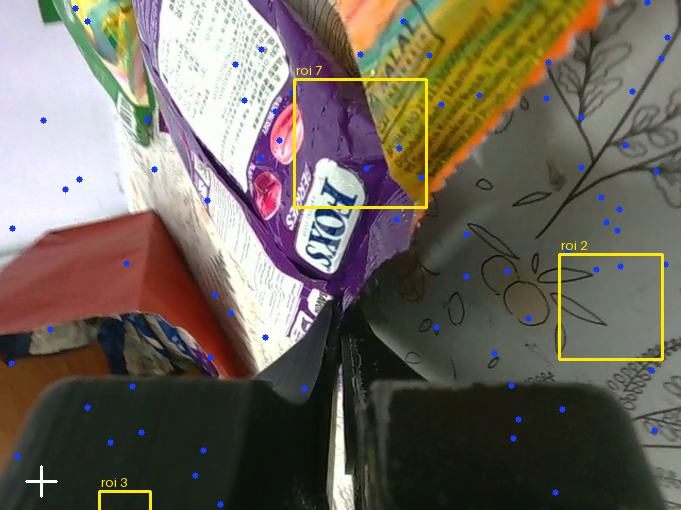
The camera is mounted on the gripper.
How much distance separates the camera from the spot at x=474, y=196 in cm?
9.2 cm
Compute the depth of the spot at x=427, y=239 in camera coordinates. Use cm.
10.9 cm
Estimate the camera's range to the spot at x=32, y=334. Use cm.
38.7 cm
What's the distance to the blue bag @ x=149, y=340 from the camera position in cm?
48.0 cm
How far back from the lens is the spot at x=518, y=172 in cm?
8.1 cm
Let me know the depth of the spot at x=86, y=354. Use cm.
45.0 cm
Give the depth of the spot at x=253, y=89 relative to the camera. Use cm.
12.1 cm
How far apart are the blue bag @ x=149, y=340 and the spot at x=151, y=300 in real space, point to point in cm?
22.2 cm
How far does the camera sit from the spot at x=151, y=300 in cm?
28.8 cm
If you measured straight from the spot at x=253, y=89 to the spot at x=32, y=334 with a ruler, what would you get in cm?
39.2 cm
